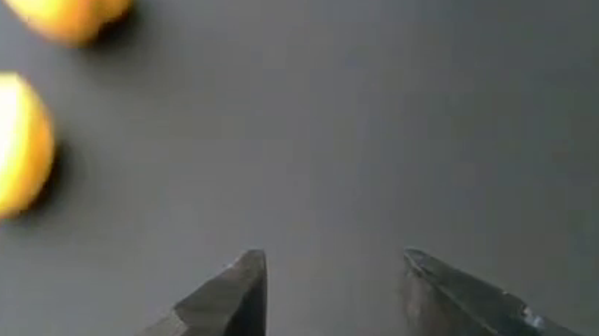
Operator: Range to the point at (580, 16), in centimeters? A rough figure will do. Just the number.
Robot: 28
Operator: What depth does the camera see the point at (319, 18) at, in centimeters? A rough figure will do. Just the number.
Robot: 29
Operator: the point at (589, 256) vs the point at (69, 15), which is further away
Robot: point at (69, 15)
Operator: From this vantage point, how far off is the point at (307, 148), in centimeters? A rough figure will do. Just the number.
Robot: 25
